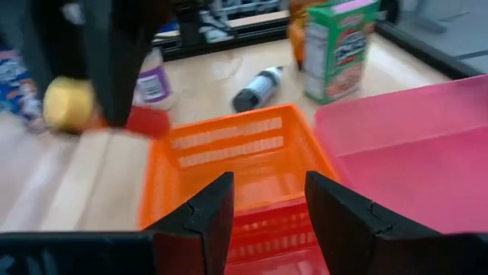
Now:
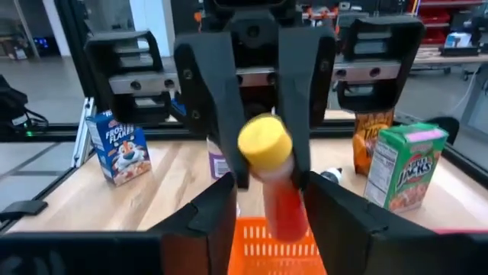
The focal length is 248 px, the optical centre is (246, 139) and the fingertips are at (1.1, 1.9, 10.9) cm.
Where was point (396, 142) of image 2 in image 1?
[325, 17]
